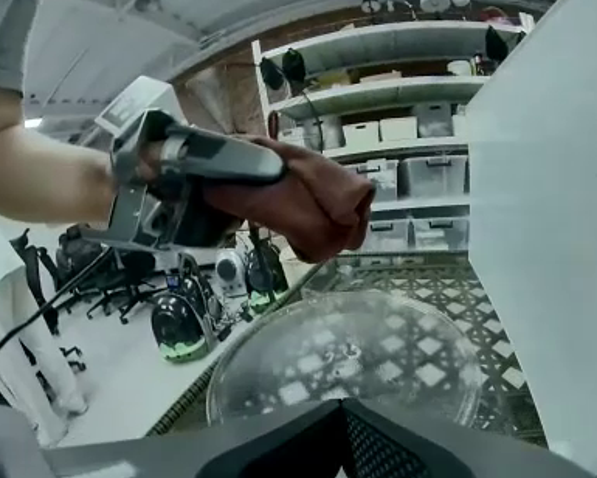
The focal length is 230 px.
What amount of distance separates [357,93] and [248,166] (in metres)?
1.766

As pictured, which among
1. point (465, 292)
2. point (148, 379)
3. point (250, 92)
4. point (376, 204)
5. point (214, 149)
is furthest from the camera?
point (250, 92)

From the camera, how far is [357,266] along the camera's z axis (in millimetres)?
474

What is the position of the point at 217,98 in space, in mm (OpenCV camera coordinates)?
(-931, -1576, 2527)

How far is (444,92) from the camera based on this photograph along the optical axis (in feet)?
4.853

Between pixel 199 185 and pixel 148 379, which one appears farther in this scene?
pixel 148 379

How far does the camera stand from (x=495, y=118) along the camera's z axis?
0.187 meters

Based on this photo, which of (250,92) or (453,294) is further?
(250,92)

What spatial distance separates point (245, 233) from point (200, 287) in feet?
2.484

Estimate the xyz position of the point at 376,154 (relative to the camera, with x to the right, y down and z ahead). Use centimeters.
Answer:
(56.2, -65.8, 170.0)

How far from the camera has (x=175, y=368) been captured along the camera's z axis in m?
1.230

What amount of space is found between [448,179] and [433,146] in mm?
257

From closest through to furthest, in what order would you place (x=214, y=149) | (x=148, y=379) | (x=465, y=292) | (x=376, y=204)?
1. (x=214, y=149)
2. (x=465, y=292)
3. (x=148, y=379)
4. (x=376, y=204)

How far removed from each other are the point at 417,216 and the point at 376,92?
972mm

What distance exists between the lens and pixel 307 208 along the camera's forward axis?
0.191m

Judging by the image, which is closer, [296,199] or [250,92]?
[296,199]

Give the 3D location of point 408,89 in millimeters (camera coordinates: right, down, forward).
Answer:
(732, -1120, 1479)

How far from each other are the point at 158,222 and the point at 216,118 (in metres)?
2.859

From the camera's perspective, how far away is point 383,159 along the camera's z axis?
5.423 ft

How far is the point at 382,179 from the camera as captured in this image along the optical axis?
1.631m

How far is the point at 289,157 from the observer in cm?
19.6

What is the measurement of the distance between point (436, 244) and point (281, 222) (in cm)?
177.4

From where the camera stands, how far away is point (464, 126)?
4.344 ft
